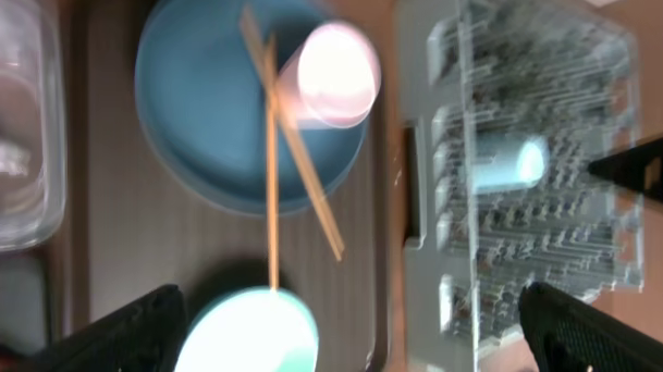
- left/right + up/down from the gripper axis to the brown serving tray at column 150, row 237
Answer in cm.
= 16.5 to the left / 10.0 down
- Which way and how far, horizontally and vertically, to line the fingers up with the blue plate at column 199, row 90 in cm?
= 13.3 to the left / 0.3 up
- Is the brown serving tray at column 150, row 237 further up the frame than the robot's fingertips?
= yes
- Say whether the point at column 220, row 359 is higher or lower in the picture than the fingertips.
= lower
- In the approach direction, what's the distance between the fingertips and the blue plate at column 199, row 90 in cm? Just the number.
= 24.2
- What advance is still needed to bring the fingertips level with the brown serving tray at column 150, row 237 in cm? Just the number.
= 16.7
